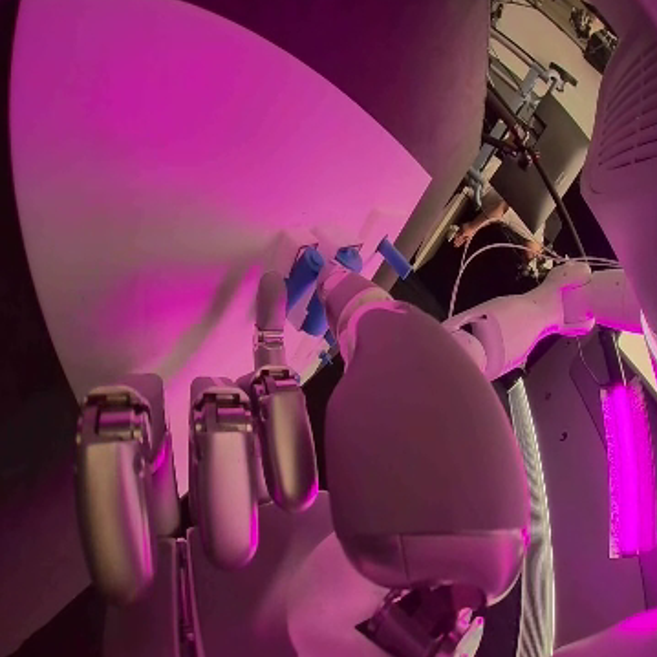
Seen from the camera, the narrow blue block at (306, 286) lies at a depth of 13.3cm.
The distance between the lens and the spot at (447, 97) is 19.0cm.
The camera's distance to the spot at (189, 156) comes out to 6.1cm.
